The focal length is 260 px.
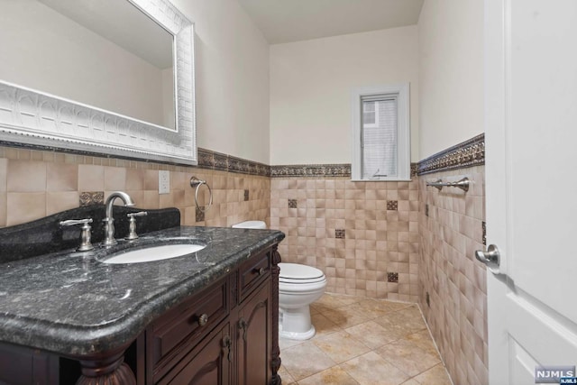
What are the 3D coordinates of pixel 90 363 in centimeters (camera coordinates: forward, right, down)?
(40, -30, 26)

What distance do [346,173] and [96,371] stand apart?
2448mm

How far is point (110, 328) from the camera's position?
395 mm

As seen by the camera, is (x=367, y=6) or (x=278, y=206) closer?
(x=367, y=6)

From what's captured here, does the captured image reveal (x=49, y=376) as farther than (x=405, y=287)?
No

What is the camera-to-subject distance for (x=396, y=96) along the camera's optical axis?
8.49 feet

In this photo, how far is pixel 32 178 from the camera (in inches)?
32.5

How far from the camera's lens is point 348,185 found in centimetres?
264

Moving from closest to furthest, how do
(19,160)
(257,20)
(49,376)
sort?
(49,376) < (19,160) < (257,20)

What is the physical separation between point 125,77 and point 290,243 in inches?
81.6

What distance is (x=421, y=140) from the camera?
7.73 ft

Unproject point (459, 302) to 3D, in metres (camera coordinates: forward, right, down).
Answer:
(1.33, 0.86, 0.56)

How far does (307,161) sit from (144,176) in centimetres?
177

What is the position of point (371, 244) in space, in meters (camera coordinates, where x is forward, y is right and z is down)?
(2.59, 0.82, 0.51)

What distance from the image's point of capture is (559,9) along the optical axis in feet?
1.67

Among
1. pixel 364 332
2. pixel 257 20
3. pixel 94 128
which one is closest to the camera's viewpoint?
pixel 94 128

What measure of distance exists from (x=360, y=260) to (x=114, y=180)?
2.21m

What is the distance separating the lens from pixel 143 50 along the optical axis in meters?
1.24

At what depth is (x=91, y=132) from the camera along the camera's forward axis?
989 millimetres

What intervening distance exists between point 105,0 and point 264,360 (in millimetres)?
1637

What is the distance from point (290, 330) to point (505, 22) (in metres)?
2.01

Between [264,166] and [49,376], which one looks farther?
[264,166]

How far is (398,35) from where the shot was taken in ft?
8.27
